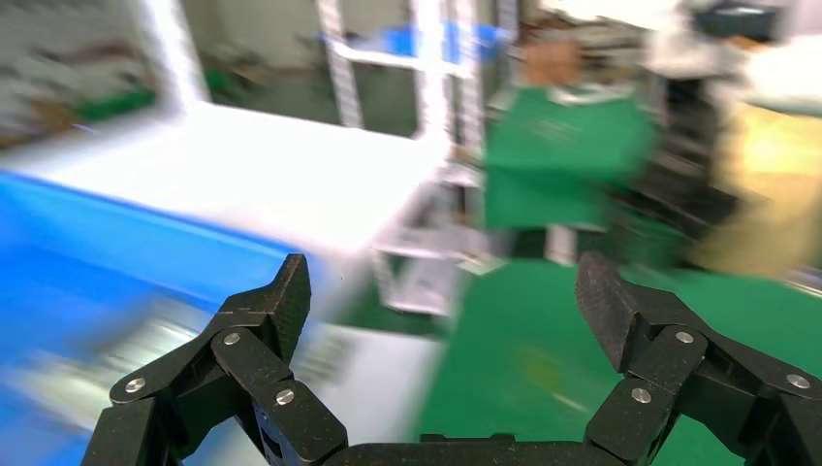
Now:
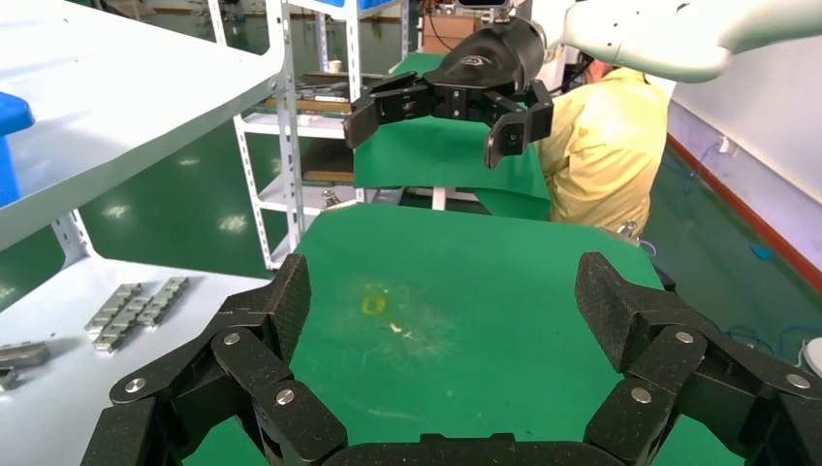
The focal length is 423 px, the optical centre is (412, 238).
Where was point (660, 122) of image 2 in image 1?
out of view
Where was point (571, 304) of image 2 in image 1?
hidden
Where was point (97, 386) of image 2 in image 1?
hidden
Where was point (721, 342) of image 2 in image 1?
on the gripper
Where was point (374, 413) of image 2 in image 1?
out of view
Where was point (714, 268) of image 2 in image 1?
out of view
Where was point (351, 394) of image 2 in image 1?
out of view
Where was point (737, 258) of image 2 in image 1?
out of view
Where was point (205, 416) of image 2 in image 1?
on the gripper
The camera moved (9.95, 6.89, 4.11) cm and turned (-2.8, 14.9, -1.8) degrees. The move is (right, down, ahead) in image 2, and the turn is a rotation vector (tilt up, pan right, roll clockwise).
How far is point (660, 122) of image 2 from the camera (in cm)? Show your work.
In image 1: out of view, so can't triangulate
Depth ~ 135.0 cm
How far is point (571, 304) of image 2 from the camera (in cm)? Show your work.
In image 1: hidden, so can't triangulate
Depth ~ 62.4 cm
